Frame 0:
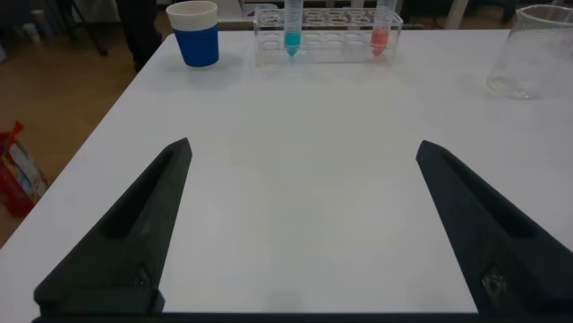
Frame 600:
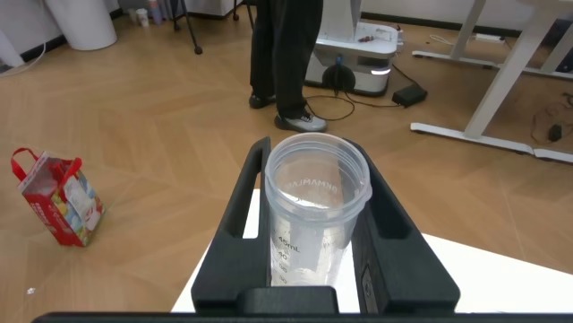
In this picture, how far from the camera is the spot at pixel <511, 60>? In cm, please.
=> ~119.4 cm
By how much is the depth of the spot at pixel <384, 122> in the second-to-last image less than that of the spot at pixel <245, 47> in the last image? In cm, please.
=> 188.8 cm
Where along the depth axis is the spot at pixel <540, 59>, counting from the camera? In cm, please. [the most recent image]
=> ~218.9 cm
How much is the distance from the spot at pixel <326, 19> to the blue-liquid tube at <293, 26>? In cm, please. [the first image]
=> ~7.5 cm
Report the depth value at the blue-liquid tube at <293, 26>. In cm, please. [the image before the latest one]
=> ~46.5 cm
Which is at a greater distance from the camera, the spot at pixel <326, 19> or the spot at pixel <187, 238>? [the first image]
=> The spot at pixel <326, 19>
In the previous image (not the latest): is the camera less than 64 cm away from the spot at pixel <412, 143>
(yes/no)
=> Yes
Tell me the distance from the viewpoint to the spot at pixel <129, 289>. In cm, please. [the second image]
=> ~95.2 cm
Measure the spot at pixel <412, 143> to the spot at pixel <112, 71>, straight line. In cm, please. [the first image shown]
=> ~229.8 cm
